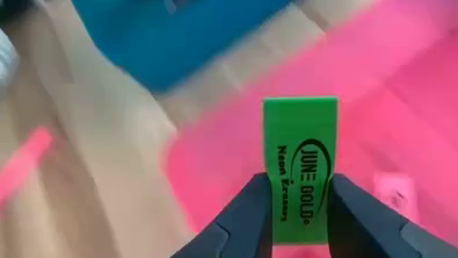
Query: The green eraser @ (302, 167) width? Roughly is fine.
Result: 17 millimetres
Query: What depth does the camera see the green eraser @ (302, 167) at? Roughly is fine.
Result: 97 millimetres
